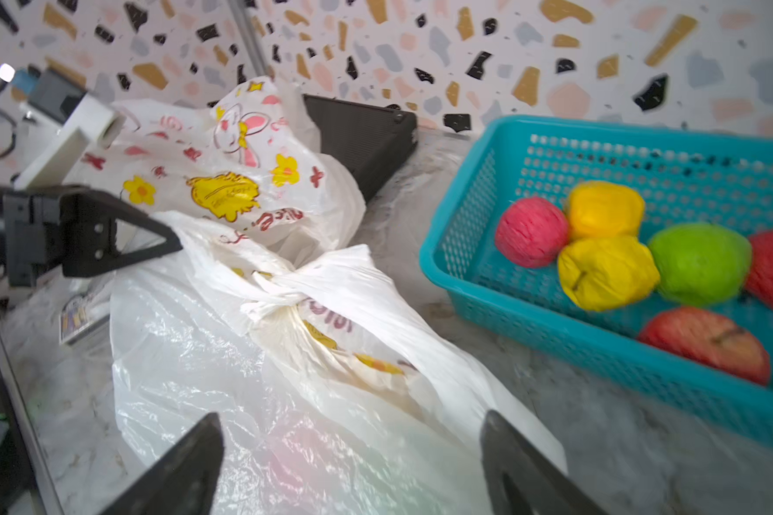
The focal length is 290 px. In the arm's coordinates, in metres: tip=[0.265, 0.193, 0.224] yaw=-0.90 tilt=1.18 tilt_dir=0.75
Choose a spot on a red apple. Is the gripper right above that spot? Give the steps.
Red apple: at (695, 333)
Spot straight below the gripper: (401, 491)
Error right in the picture ≈ 0.241 m
Error up in the picture ≈ 0.087 m
Picture right, in the arm's axes = (cos(yaw), sin(yaw)) = (cos(-0.90), sin(-0.90)) = (0.622, -0.783)
Picture up, in the arm's axes = (-sin(yaw), cos(yaw)) = (0.783, 0.622)
Move = error right · picture right + error up · picture up = 0.241 · (0.622, -0.783) + 0.087 · (0.783, 0.622) = (0.218, -0.135) m
Goal = tip + move = (0.265, 0.193) + (0.218, -0.135) = (0.483, 0.058) m
Distance to move = √(0.218² + (-0.135)²) = 0.256 m
Lined up (within 0.02 m)? 0.256 ≥ 0.02, so no
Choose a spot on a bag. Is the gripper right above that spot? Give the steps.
Bag: at (229, 162)
Spot straight below the gripper: (401, 491)
Error right in the picture ≈ -0.143 m
Error up in the picture ≈ 0.249 m
Picture right, in the arm's axes = (cos(yaw), sin(yaw)) = (cos(-0.90), sin(-0.90)) = (0.622, -0.783)
Picture up, in the arm's axes = (-sin(yaw), cos(yaw)) = (0.783, 0.622)
Move = error right · picture right + error up · picture up = -0.143 · (0.622, -0.783) + 0.249 · (0.783, 0.622) = (0.106, 0.267) m
Goal = tip + move = (0.265, 0.193) + (0.106, 0.267) = (0.371, 0.460) m
Distance to move = √(0.106² + 0.267²) = 0.287 m
Lined up (within 0.02 m)? 0.287 ≥ 0.02, so no
